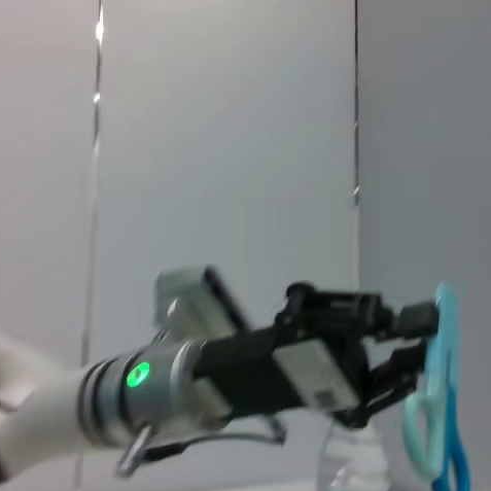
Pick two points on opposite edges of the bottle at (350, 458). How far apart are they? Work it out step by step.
Physical size ≈ 5.2 cm
Edges: (320, 458), (386, 458)
Size in pixels = 386 - 320 = 66 px
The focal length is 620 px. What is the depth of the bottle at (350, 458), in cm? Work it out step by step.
Distance from the camera = focal length * physical size / size in pixels = 620 * 5.2 / 66 = 48.8 cm
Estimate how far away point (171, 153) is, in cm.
87.9
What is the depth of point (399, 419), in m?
0.87
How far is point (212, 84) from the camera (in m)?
0.92
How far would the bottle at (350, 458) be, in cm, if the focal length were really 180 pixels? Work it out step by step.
Distance from the camera = focal length * physical size / size in pixels = 180 * 5.2 / 66 = 14.2 cm
